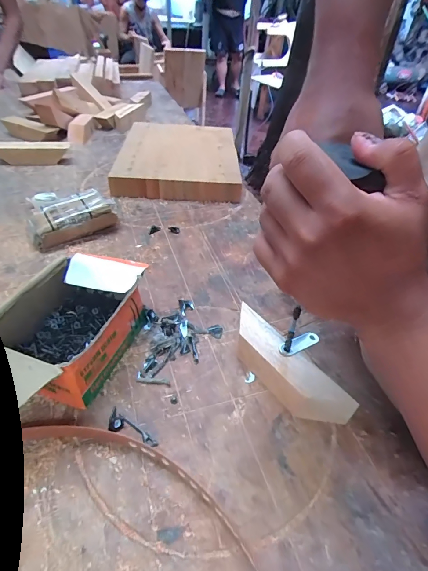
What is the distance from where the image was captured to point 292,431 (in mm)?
320

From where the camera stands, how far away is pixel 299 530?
26.1 centimetres

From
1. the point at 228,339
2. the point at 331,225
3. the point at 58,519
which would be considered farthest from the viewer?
the point at 228,339

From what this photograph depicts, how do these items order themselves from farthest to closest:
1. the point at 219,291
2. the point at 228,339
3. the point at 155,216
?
1. the point at 155,216
2. the point at 219,291
3. the point at 228,339

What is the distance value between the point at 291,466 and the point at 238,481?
0.051 m

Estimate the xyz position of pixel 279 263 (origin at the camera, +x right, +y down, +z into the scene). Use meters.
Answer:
(0.044, -0.015, 0.218)

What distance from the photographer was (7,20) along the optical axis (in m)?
1.296

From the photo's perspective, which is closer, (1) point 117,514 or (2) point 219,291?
(1) point 117,514

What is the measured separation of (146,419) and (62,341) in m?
0.123

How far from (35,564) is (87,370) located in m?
0.141

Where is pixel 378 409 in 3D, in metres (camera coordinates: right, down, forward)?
(0.172, 0.129, 0.341)

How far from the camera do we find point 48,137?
0.800 metres

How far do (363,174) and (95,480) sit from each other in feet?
1.022

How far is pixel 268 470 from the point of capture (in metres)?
0.293

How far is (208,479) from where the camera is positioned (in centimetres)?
28.5

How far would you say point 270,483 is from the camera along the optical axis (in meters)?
0.285

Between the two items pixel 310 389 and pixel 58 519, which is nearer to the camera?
pixel 58 519

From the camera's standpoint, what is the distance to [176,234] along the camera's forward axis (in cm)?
55.7

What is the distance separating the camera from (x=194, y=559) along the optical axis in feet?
0.802

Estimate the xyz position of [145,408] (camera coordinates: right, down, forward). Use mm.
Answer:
(-68, 123, 327)

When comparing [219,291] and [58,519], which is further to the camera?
[219,291]

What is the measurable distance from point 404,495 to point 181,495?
193mm

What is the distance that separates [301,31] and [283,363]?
8.187 feet
